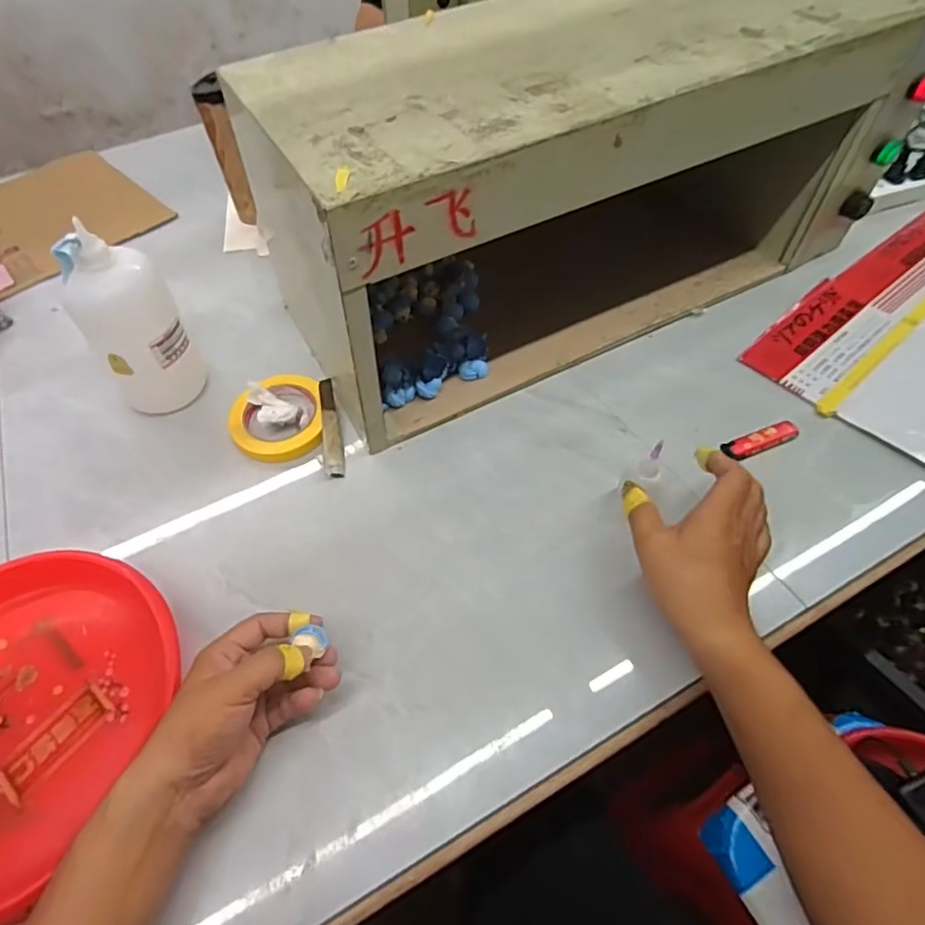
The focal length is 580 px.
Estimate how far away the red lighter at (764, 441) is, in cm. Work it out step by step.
Edges: (725, 455), (797, 426)
Physical size ≈ 7.6 cm
Size in the image = √((797 - 725)² + (455 - 426)²) = 78 px
Distance from the camera = focal length · physical size / size in the image = 580 · 7.6 / 78 = 56.5 cm
